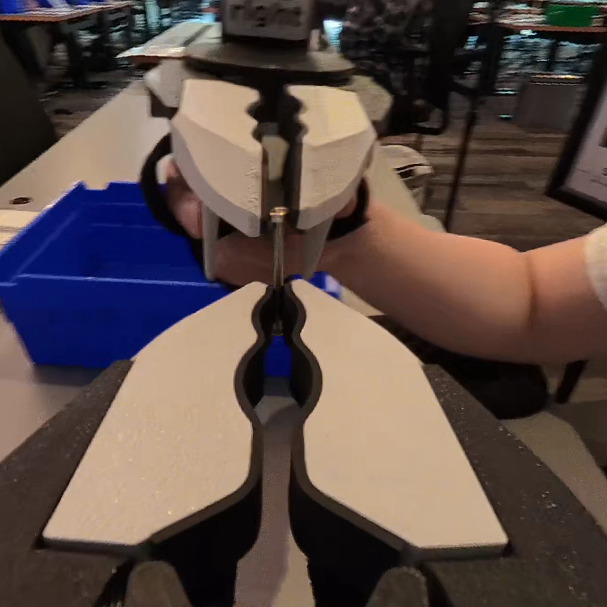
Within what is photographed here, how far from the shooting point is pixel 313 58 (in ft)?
0.70

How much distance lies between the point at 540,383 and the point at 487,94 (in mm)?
5283

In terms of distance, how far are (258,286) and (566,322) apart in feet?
1.08

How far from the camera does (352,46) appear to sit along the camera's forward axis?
204.8 centimetres

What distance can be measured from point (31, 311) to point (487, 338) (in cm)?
36.7

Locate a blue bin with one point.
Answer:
(94, 270)

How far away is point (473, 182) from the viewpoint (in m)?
3.02

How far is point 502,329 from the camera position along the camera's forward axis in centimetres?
38.5

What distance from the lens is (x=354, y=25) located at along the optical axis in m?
2.01

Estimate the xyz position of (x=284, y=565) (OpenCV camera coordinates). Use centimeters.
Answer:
(-1.3, 16.2, 29.3)

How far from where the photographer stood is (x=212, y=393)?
3.43 inches

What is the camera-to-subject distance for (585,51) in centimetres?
486.5

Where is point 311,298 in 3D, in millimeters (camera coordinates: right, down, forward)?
(2, -1, 117)

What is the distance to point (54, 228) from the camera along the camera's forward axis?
18.80 inches
